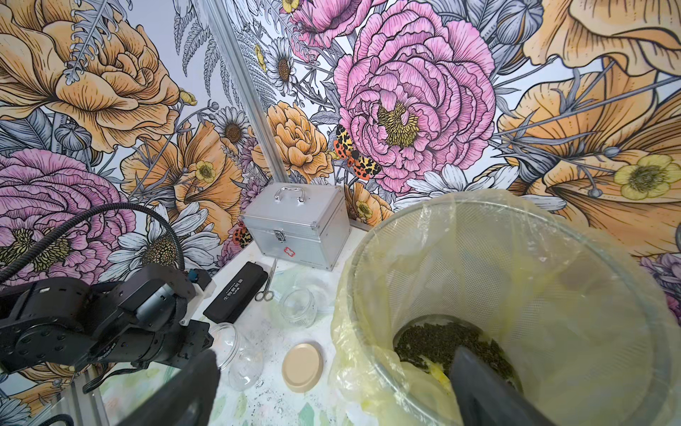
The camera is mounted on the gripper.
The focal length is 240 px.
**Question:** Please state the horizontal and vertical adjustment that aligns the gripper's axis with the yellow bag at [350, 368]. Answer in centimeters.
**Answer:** right 1.3 and down 11.9

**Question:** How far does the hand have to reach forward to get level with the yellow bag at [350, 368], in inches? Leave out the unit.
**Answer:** 3.0

